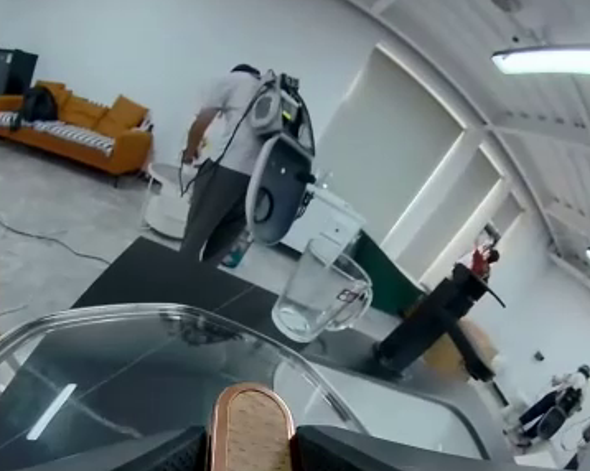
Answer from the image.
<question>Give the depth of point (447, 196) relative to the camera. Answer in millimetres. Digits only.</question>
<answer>3399</answer>
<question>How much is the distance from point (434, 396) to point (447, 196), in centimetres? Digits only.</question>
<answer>363.8</answer>
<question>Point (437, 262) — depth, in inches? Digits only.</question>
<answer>148.6</answer>
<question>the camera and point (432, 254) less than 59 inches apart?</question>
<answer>No</answer>
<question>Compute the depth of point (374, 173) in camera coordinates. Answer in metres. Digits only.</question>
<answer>3.148</answer>
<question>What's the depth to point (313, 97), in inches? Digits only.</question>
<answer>106.1</answer>
